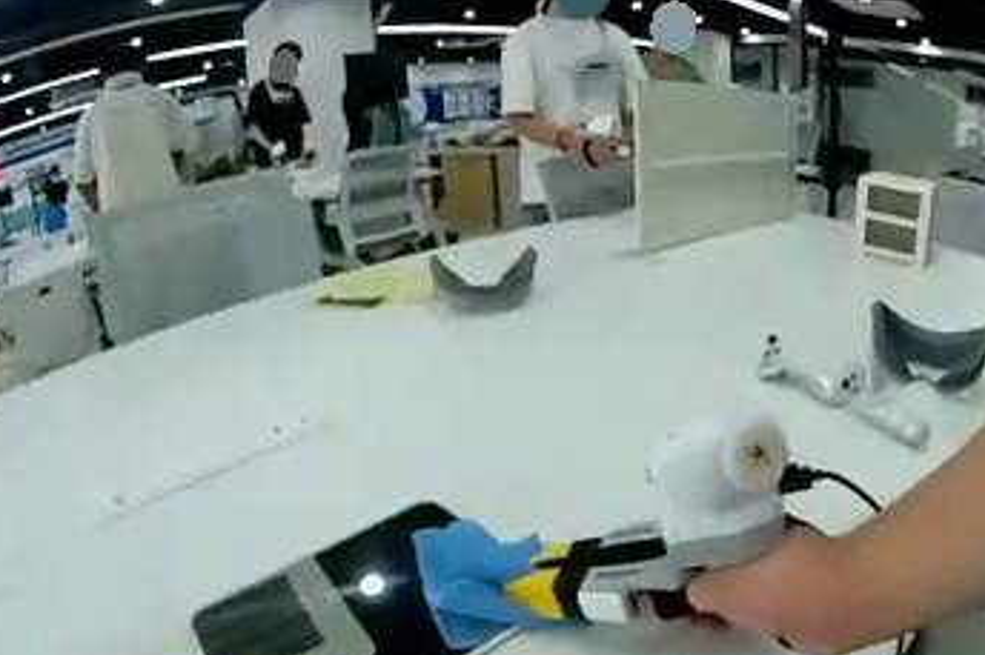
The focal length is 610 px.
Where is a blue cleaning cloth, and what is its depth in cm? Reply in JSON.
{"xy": [468, 564], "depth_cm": 40.2}
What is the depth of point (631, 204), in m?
1.750
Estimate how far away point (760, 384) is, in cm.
68.4
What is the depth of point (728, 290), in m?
1.009
